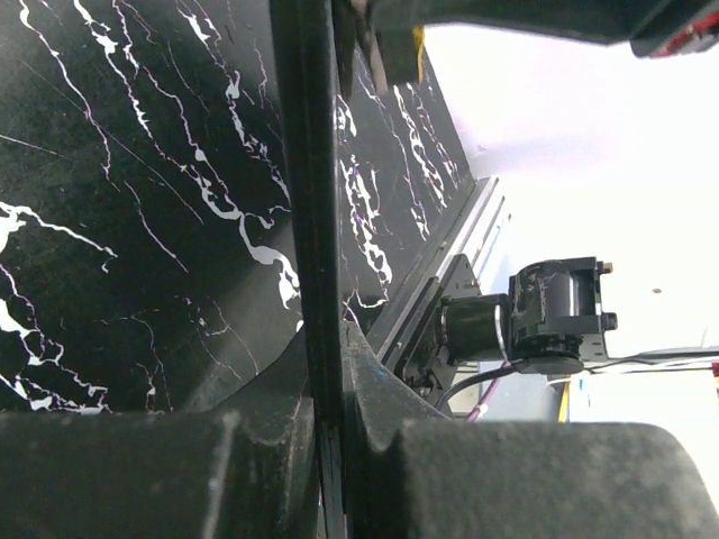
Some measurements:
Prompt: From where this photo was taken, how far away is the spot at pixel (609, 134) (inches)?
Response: About 23.5in.

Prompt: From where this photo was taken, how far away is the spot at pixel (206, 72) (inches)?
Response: About 11.1in.

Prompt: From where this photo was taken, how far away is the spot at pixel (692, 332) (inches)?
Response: About 14.0in.

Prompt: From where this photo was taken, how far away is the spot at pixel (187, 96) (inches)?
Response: About 10.5in.

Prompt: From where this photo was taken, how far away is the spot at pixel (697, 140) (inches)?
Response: About 22.3in.

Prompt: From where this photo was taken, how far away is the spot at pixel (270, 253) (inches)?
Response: About 11.9in.

